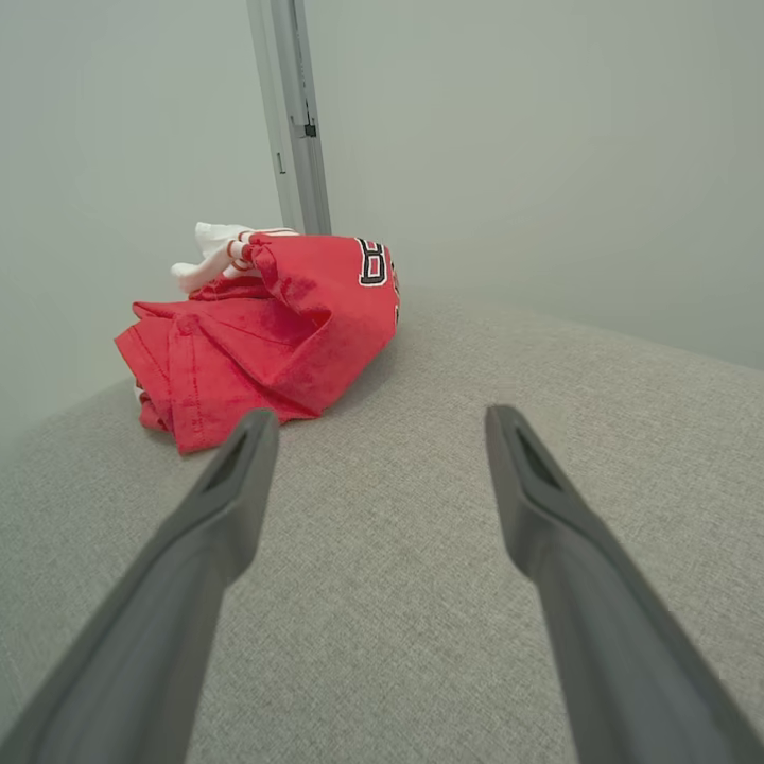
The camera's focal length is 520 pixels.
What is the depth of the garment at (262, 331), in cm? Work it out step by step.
True size ≈ 20.4 cm
Edge pixels: (131, 369), (398, 293)
Size in pixels = √((398 − 131)² + (369 − 293)²) = 278 px
Distance = focal length × true size / size in pixels = 520 × 20.4 / 278 = 38.2 cm
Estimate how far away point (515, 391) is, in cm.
37.3
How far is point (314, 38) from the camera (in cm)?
89.9
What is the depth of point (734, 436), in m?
0.31
